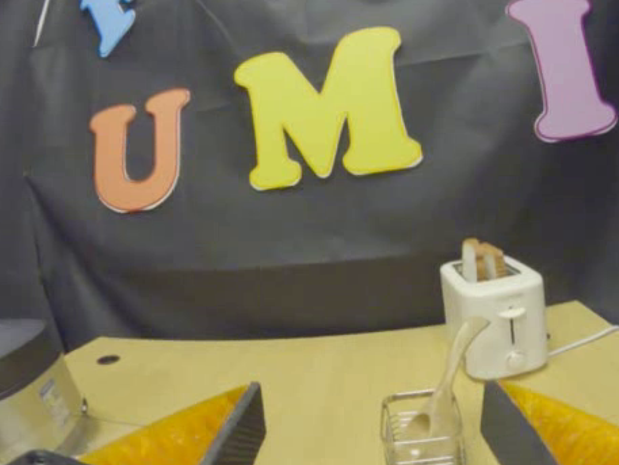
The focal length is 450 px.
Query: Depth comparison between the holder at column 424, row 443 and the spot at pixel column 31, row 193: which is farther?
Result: the spot at pixel column 31, row 193
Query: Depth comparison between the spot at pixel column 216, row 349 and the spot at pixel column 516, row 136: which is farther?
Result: the spot at pixel column 216, row 349
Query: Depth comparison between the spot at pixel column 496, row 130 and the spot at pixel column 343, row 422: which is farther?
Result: the spot at pixel column 496, row 130
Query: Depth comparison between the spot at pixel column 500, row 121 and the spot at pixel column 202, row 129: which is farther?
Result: the spot at pixel column 202, row 129
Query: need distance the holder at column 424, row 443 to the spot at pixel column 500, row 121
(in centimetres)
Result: Straight line: 59.4 cm.
